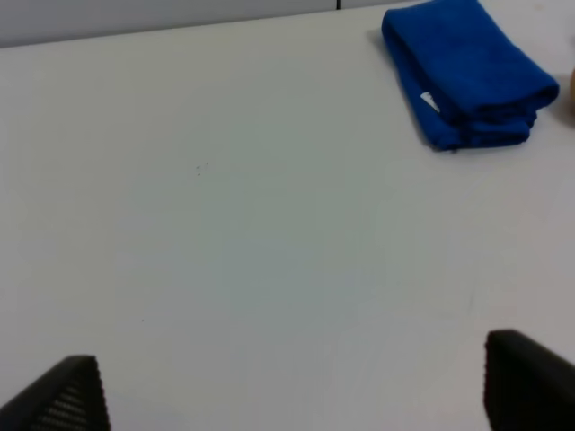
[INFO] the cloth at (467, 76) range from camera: 43.1 centimeters
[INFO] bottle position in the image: not in this picture
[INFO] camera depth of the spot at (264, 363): 30.3 centimeters
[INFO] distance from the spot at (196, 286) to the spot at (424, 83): 25.4 centimeters
